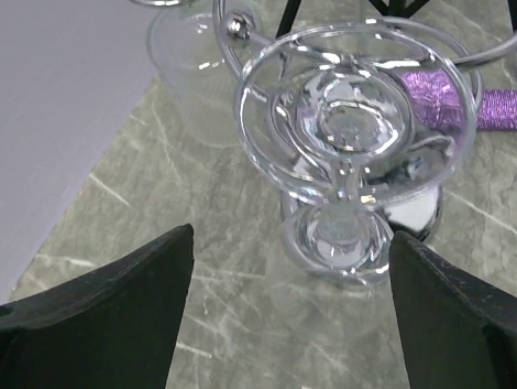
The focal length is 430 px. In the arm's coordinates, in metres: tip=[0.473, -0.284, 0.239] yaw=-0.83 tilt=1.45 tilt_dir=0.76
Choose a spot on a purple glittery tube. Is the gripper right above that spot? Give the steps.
Purple glittery tube: at (508, 109)
Going straight down, the gripper lands at: (330, 365)
Gap right in the image ~ 0.175 m
Gap up in the image ~ 0.222 m
Image right, in the arm's axes = (cos(yaw), sin(yaw)) = (cos(-0.83), sin(-0.83)) = (0.675, -0.738)
Image up, in the arm's axes = (-sin(yaw), cos(yaw)) = (0.738, 0.675)
Move = gap right * image right + gap up * image up = 0.175 * (0.675, -0.738) + 0.222 * (0.738, 0.675) = (0.282, 0.021) m
Target = tip + move = (0.473, -0.284) + (0.282, 0.021) = (0.755, -0.263) m
Distance to move = sqrt(0.282**2 + 0.021**2) = 0.283 m
Lined up (within 0.02 m)? 0.283 >= 0.02, so no
